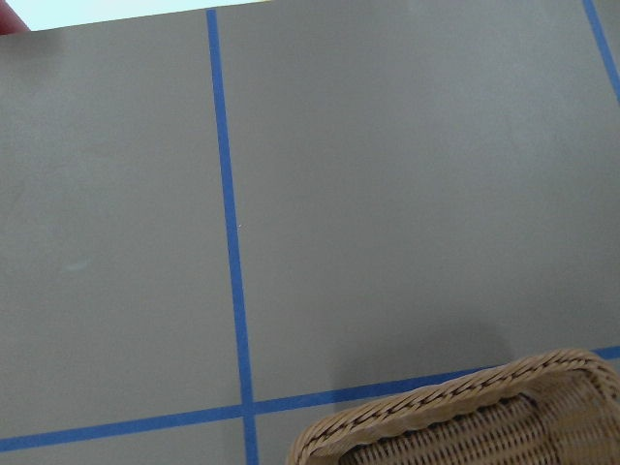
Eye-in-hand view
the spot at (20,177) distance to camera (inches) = 17.2
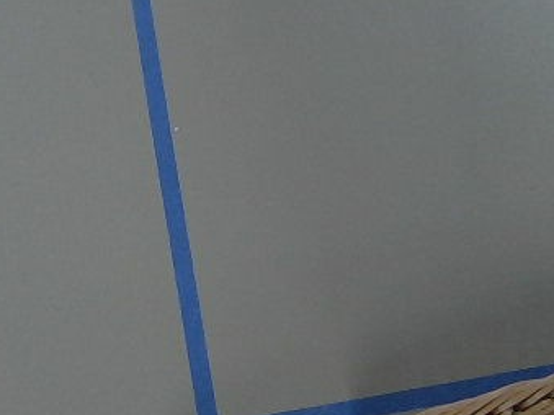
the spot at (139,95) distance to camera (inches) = 16.4
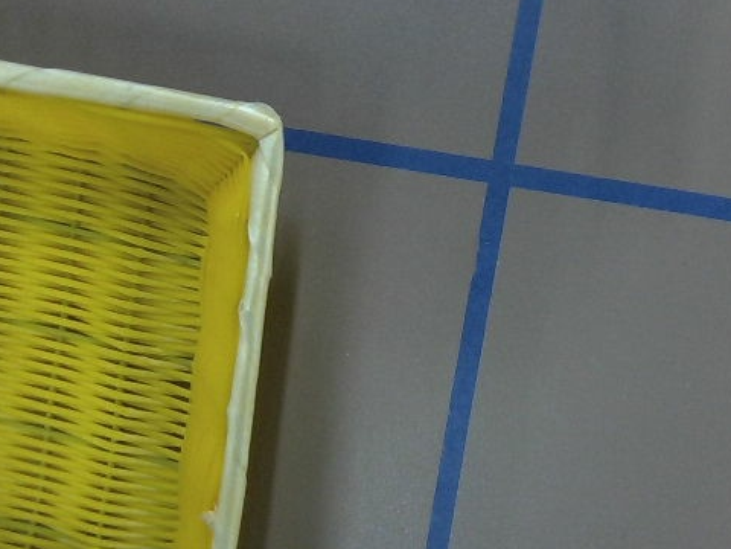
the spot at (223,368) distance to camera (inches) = 10.4
